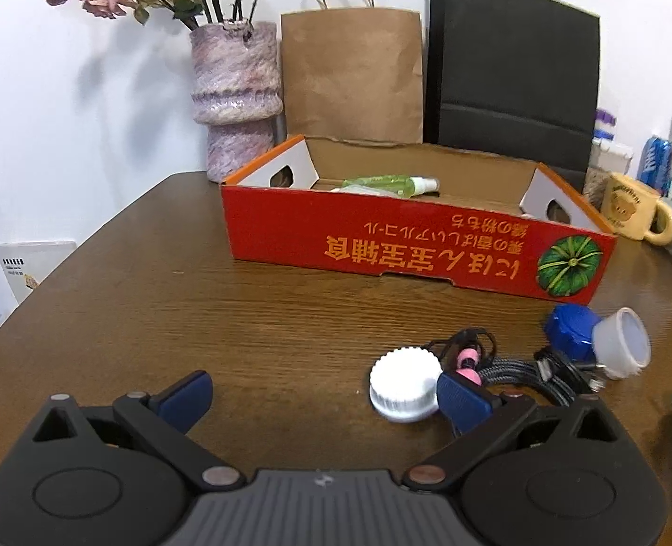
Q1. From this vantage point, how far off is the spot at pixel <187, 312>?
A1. 24.3 cm

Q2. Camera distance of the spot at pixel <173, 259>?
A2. 30.9 cm

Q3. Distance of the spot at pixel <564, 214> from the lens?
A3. 31.5 cm

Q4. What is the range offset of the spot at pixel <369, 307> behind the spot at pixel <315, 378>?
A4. 5.7 cm

